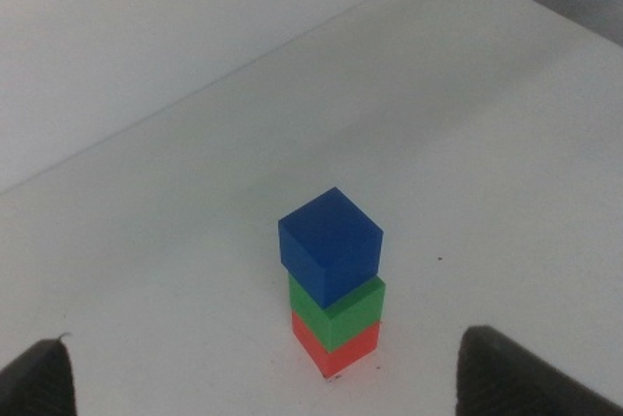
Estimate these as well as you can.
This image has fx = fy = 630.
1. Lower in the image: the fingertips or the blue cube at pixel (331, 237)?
The fingertips are lower in the image.
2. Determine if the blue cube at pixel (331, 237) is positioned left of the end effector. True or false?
false
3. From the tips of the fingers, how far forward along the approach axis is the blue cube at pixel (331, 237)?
The blue cube at pixel (331, 237) is 10.9 in ahead.
